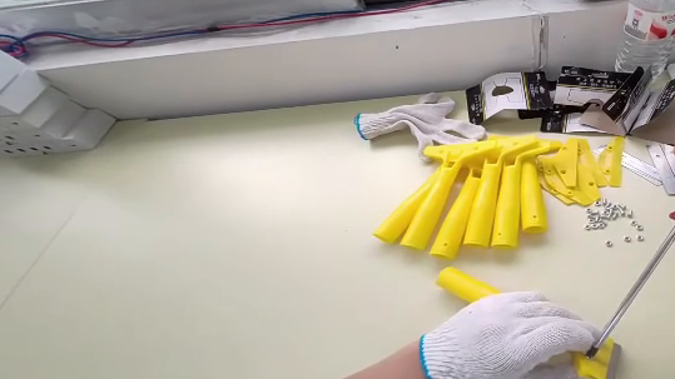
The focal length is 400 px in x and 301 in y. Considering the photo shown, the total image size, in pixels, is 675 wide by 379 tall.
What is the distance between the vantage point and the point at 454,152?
478 mm

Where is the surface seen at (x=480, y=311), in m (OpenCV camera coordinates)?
(0.113, 0.135, 0.316)

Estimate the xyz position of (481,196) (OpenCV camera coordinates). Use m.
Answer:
(0.156, 0.012, 0.432)

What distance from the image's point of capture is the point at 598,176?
1.321 ft

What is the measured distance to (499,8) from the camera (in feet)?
1.595

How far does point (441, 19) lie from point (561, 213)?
1.238 ft

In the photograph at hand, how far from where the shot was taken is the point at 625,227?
14.12 inches

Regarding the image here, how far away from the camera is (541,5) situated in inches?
18.13

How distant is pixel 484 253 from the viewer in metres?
0.416

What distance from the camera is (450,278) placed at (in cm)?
38.8

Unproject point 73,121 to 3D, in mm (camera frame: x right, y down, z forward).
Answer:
(-384, -147, 830)

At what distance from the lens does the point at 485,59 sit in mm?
532

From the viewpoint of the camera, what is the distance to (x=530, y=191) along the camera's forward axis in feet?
1.356

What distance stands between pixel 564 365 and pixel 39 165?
2.861ft
